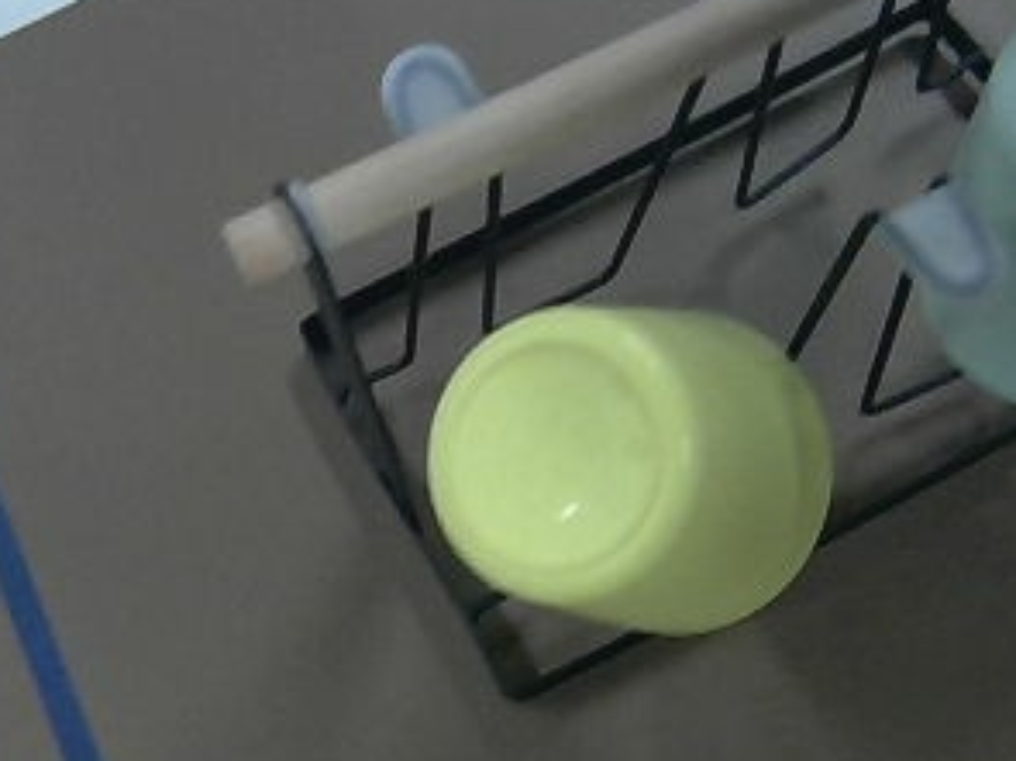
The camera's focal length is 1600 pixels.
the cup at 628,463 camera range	312 mm
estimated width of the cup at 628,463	90 mm
